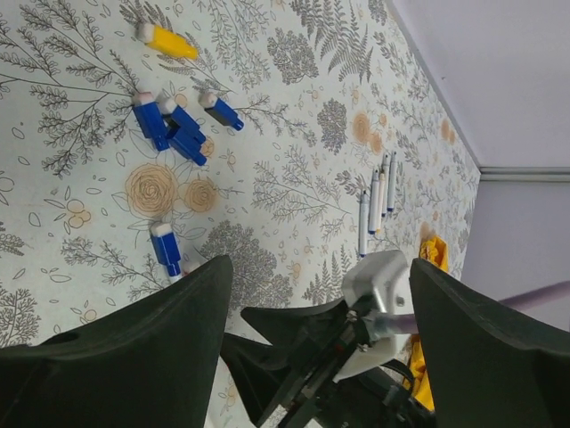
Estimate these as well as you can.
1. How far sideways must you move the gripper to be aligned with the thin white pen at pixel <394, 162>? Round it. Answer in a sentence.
That's 4 inches to the right.
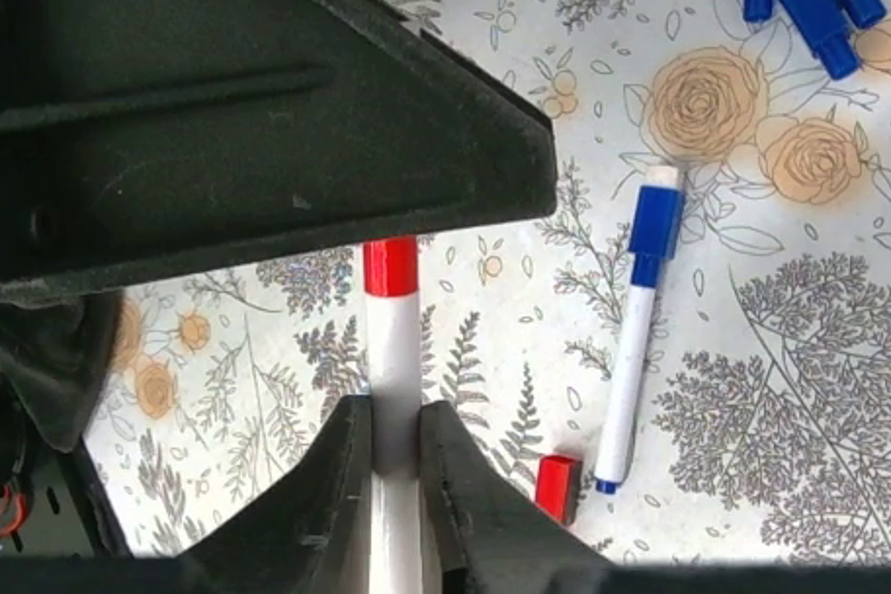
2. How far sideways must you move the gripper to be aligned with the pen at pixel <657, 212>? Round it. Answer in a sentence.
That's 3 inches to the right.
